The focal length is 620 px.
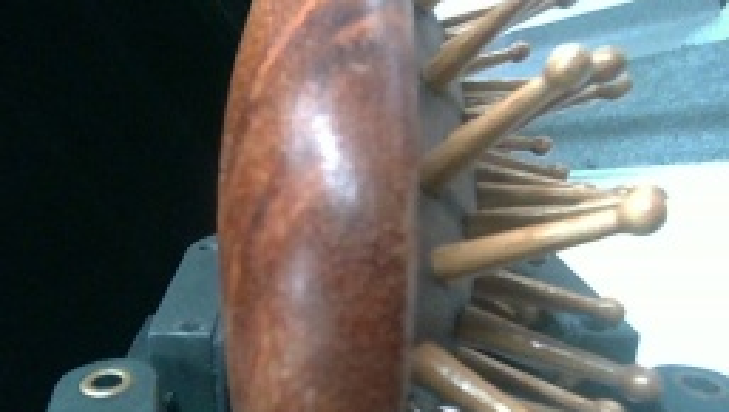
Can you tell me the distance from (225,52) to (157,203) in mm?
383

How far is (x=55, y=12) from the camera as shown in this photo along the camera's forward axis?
3.750 feet

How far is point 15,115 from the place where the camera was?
1094mm

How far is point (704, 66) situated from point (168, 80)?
1155 millimetres

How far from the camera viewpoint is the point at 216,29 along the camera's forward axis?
4.462ft

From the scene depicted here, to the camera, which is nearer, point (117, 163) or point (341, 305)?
point (341, 305)

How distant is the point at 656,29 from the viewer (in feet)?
5.225

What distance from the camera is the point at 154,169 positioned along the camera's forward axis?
1.308 m

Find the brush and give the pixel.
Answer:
(316, 262)

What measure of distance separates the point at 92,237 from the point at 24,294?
17.1 cm

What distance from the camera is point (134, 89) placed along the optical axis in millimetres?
1265

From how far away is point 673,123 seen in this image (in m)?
1.339

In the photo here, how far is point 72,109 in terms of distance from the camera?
3.837 feet

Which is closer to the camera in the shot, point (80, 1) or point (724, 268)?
point (724, 268)

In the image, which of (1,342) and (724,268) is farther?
(1,342)

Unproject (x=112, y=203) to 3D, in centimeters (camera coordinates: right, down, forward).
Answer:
(-52.3, -0.7, 123.7)

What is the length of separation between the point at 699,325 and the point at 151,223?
1.156m

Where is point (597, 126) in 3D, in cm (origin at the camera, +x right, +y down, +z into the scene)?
(51.5, -17.5, 144.7)
